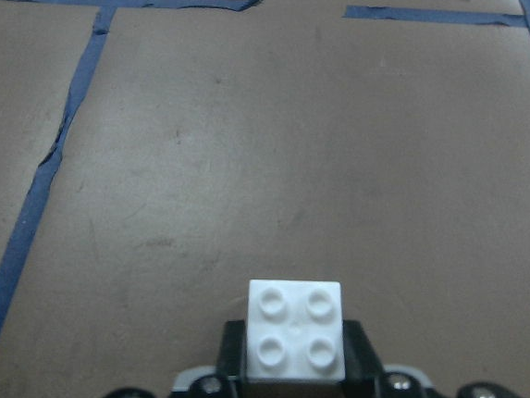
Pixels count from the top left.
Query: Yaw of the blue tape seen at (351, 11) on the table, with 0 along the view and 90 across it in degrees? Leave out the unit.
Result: 84
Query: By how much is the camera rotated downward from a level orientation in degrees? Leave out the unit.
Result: 63
